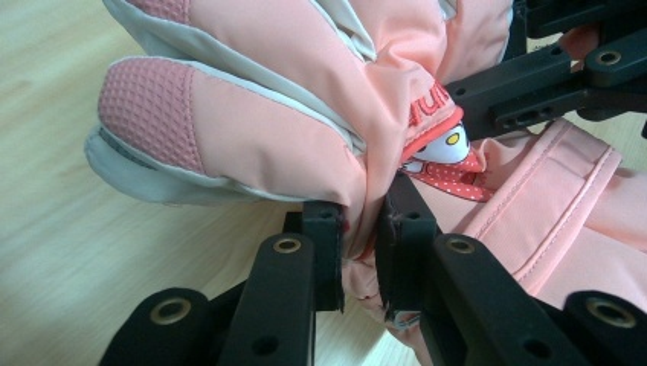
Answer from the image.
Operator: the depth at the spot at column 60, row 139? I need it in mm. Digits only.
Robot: 185
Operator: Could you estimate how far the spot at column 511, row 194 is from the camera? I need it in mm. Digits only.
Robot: 96
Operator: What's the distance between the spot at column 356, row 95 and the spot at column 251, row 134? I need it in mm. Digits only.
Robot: 26
